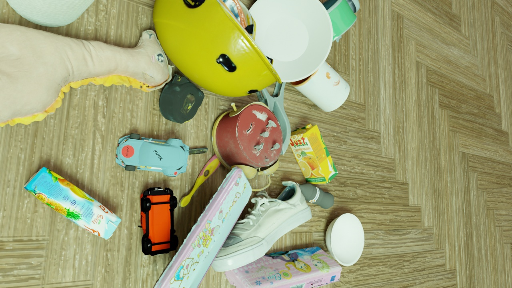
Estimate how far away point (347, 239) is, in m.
0.784
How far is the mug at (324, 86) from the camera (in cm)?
78.5
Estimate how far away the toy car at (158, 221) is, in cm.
55.8
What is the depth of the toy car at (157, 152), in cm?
55.1
